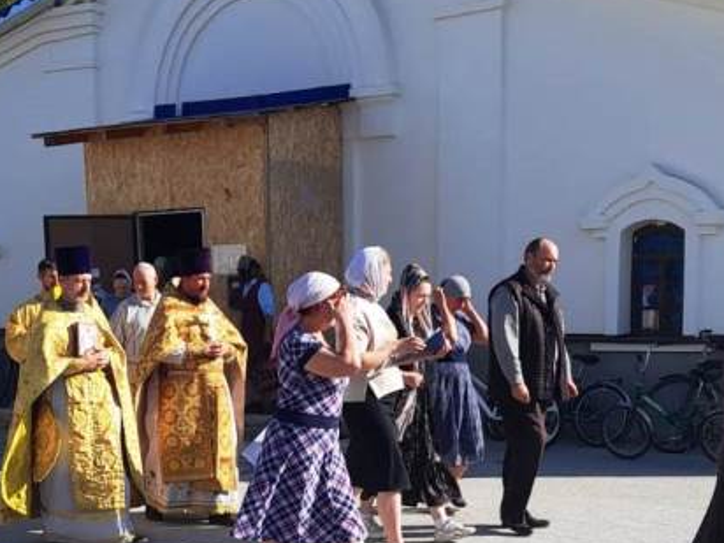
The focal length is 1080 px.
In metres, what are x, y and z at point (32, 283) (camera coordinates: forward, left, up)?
(15.56, 4.76, -0.18)

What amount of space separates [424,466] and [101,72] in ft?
32.0

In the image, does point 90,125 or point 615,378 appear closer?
point 615,378

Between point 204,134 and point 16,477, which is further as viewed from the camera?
point 204,134

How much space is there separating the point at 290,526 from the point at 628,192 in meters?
6.61

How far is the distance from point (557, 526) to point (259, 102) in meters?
7.60

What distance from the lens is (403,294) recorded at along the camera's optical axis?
6.90 meters

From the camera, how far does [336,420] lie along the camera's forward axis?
5408 mm

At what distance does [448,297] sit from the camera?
24.7 ft

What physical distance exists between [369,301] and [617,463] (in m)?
4.89

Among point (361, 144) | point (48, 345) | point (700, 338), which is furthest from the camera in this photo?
point (361, 144)

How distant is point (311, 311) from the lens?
5277 millimetres

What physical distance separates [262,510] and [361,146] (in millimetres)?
7674

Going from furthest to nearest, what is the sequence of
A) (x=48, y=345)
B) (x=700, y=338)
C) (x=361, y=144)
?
(x=361, y=144)
(x=700, y=338)
(x=48, y=345)

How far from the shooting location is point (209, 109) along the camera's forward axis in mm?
13833

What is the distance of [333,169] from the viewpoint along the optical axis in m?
12.3

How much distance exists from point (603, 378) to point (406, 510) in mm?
4006

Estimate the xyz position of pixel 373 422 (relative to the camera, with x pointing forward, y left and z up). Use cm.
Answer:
(609, -6, -85)

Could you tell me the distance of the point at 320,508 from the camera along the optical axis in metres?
5.33

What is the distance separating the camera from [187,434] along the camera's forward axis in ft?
23.6

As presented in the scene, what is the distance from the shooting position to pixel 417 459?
275 inches

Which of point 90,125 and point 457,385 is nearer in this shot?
point 457,385

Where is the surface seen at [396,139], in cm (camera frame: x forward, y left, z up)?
(1226, -39, 150)
